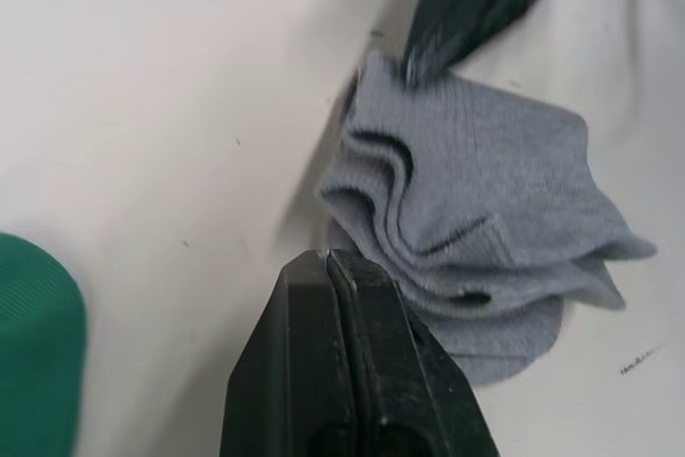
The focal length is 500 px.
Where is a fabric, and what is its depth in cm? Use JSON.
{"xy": [457, 183], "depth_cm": 12.6}
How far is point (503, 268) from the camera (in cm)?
11.5
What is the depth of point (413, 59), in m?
0.140
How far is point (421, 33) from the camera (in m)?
0.145
